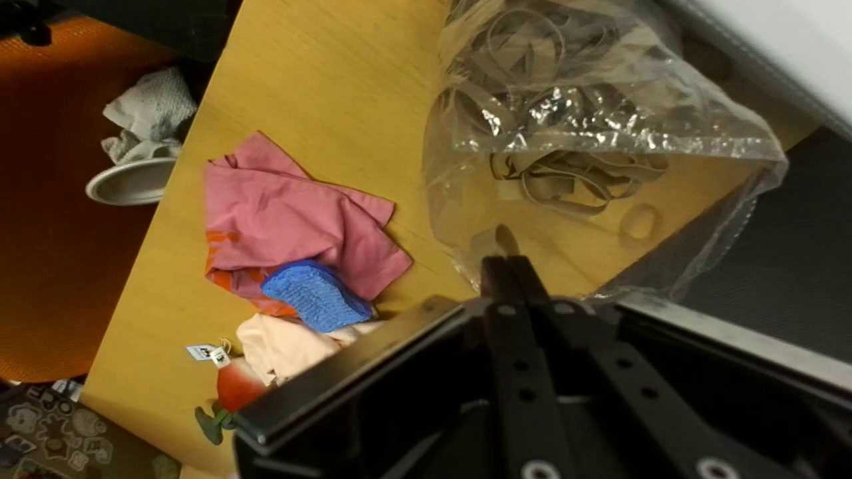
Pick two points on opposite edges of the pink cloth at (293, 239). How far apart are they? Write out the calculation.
Actual span ~ 21.2 cm
Edges: (205, 193), (385, 287)
Apparent span = sqrt((385 - 205)**2 + (287 - 193)**2) = 203 px
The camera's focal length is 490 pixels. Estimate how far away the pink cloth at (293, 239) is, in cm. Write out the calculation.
Distance from the camera = focal length * actual span / apparent span = 490 * 21.2 / 203 = 51.2 cm
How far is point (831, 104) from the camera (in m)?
0.26
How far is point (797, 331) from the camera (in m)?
0.42
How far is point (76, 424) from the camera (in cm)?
77.2
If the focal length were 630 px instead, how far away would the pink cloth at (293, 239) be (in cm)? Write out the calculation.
Distance from the camera = focal length * actual span / apparent span = 630 * 21.2 / 203 = 65.8 cm
